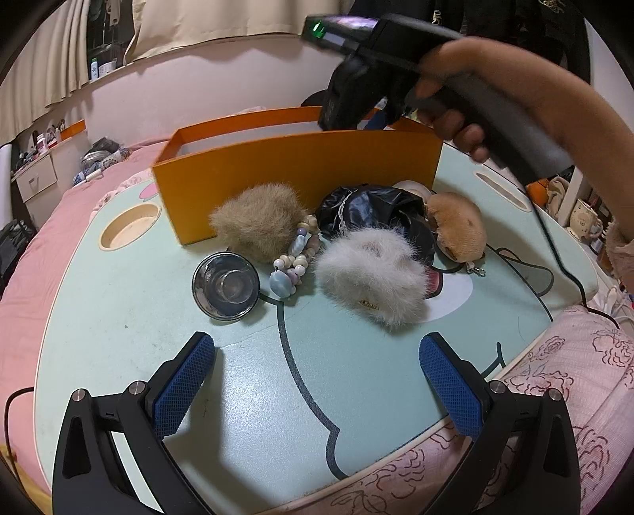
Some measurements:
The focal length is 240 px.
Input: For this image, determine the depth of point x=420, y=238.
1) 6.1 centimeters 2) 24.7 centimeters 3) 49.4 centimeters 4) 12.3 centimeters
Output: 4
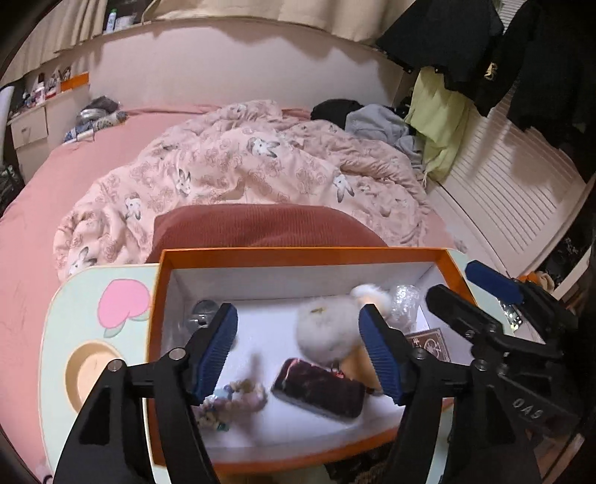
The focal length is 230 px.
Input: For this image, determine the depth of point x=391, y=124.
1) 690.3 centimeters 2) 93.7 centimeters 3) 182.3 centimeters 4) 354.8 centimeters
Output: 2
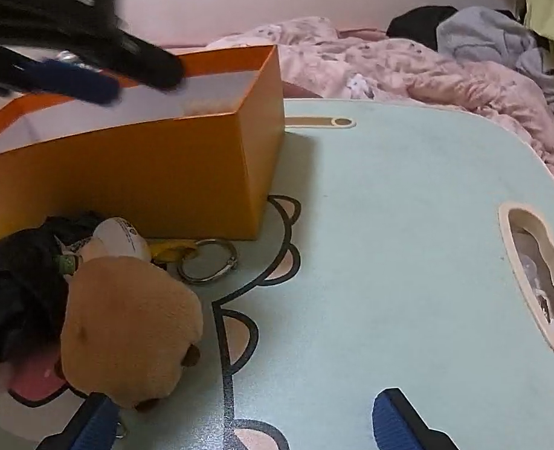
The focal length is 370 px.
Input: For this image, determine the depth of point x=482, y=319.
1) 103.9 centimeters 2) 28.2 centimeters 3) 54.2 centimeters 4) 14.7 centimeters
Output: 4
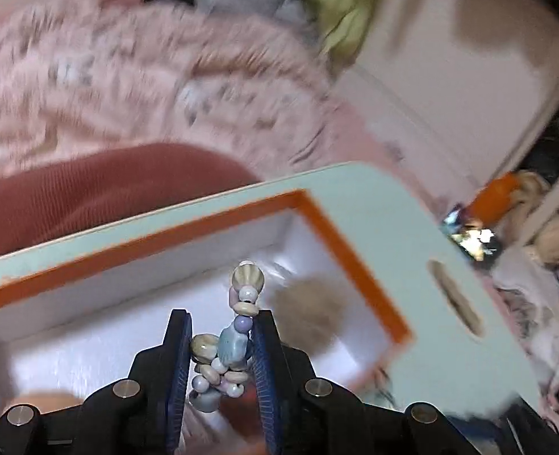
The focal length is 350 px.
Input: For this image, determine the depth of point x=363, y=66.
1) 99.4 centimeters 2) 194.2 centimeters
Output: 1
